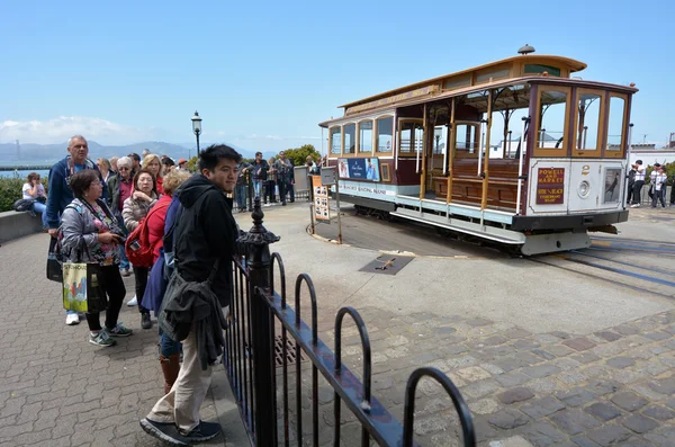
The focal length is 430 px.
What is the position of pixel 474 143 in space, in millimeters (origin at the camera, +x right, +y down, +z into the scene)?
(3482, -2035, 10883)

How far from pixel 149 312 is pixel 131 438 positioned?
6.47 ft

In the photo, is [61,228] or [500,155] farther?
[500,155]

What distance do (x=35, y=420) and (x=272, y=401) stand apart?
6.52 ft

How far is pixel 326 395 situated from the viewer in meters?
3.31

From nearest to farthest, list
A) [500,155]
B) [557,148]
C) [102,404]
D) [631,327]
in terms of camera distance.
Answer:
[102,404]
[631,327]
[557,148]
[500,155]

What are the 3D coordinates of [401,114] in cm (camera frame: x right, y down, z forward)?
(153, -263, 1031)

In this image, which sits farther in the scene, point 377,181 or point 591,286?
point 377,181

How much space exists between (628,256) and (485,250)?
8.27 feet

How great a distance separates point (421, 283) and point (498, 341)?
1978 millimetres

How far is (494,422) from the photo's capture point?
2979mm

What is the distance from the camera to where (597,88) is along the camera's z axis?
7.37m

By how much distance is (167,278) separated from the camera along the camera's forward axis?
3012mm

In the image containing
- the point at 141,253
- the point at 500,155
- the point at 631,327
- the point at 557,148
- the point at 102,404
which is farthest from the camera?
the point at 500,155

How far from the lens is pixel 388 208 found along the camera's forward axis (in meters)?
11.0

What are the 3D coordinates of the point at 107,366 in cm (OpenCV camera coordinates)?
(-207, 128, 384)

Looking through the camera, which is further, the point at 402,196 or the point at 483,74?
the point at 402,196

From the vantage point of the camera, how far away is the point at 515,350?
4.07 meters

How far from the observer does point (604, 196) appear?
762cm

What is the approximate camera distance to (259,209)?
227cm

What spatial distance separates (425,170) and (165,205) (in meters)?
8.40

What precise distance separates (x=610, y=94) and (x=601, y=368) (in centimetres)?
574

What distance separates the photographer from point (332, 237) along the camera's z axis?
9875mm
